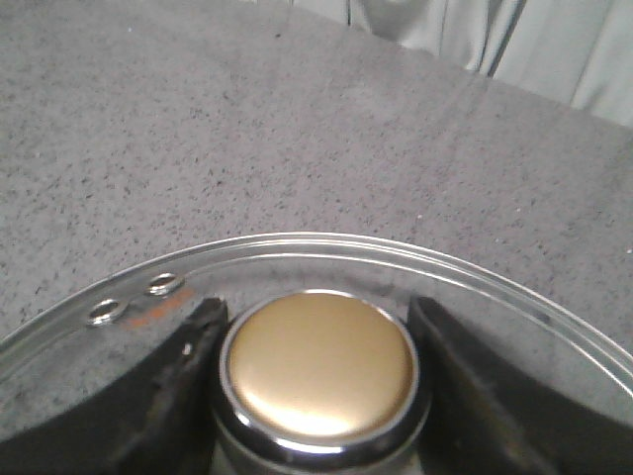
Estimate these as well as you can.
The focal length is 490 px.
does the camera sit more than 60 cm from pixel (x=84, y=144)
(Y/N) N
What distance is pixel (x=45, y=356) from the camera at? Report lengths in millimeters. roughly 201 mm
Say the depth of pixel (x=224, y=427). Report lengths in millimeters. roughly 86 mm
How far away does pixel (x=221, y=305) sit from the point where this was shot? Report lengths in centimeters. roughly 10.7 cm
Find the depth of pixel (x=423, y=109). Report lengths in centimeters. roughly 43.0 cm
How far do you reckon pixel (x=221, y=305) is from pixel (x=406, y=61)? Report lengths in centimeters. roughly 44.8 cm
